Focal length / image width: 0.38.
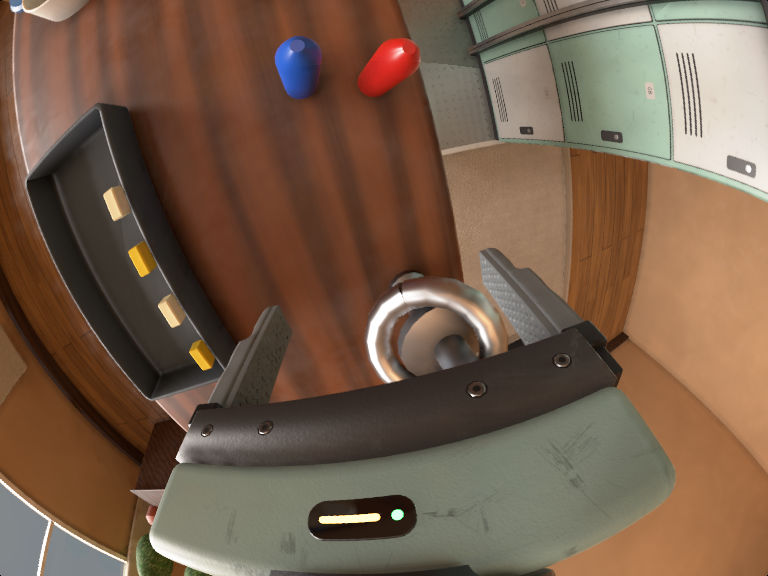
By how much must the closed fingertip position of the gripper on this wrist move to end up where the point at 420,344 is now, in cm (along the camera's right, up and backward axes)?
(2.9, -3.8, -5.5)

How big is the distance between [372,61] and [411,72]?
0.029m

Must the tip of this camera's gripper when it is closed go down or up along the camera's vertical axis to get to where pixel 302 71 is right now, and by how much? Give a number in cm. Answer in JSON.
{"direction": "up", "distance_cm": 12.6}

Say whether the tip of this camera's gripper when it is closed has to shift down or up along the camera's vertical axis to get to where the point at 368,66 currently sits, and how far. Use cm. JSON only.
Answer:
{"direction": "up", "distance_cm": 15.6}

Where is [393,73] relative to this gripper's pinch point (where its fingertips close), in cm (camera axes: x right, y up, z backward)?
(0.8, 13.3, 1.1)

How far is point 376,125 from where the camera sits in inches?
8.73

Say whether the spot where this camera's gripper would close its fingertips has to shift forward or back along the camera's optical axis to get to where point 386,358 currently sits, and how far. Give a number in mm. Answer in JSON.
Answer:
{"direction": "forward", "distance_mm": 67}

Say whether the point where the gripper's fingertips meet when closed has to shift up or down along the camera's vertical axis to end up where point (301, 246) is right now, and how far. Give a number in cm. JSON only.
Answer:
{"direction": "up", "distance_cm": 4.1}

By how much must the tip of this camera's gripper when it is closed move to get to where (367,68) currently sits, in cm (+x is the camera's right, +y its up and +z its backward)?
(-0.9, 15.7, -0.9)

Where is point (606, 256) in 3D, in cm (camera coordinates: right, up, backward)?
(146.5, 20.7, -150.1)

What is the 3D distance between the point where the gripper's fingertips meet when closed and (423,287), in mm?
46

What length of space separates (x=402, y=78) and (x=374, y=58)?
0.023m

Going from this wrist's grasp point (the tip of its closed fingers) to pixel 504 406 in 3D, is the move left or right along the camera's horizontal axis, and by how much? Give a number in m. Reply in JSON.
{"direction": "right", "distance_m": 0.026}

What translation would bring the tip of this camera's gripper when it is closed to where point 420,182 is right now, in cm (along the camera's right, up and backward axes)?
(3.6, 10.1, -10.2)

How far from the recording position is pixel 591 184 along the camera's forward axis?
1226 mm

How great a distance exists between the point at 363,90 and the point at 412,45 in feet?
0.291

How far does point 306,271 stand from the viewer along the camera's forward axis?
0.266 meters

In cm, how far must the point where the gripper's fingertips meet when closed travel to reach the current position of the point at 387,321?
5.7

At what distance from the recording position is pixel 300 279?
26.8cm

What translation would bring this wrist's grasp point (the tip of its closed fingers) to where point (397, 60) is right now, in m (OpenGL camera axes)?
(0.010, 0.133, 0.024)
